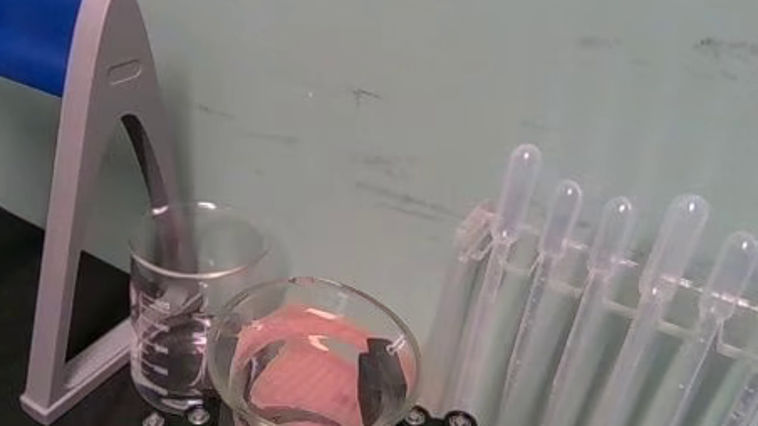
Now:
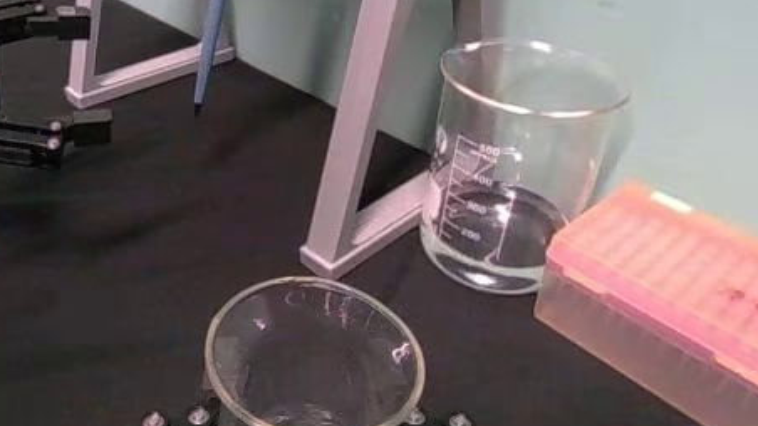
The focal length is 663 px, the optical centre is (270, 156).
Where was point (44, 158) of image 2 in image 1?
out of view
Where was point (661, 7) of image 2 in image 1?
[293, 176]
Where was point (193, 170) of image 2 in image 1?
out of view
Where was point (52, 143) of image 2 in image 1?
out of view
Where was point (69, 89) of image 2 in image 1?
out of view
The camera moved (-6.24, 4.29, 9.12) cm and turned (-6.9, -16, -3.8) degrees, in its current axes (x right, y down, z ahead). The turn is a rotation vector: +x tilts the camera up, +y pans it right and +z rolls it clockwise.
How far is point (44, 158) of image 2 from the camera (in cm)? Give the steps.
Match in image 1: out of view, so can't triangulate
Depth by eye ≈ 30.9 cm
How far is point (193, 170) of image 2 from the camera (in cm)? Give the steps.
Match in image 1: out of view, so can't triangulate
Depth by eye ≈ 47.0 cm
